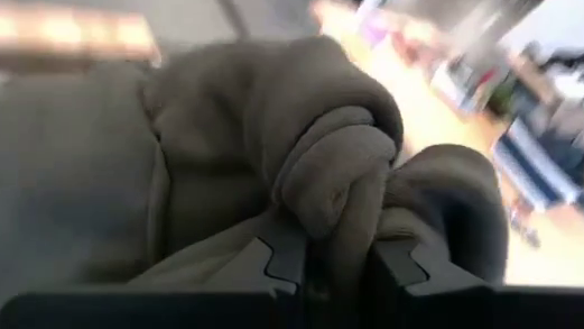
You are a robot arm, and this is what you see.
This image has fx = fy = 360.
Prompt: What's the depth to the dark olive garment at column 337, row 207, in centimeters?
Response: 8.7

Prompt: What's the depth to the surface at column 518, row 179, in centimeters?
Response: 102.8

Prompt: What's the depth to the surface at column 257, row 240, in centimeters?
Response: 7.3

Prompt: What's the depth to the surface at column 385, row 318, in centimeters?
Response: 6.7

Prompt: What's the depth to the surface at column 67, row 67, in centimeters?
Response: 59.3

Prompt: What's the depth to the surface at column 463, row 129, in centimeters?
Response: 109.2

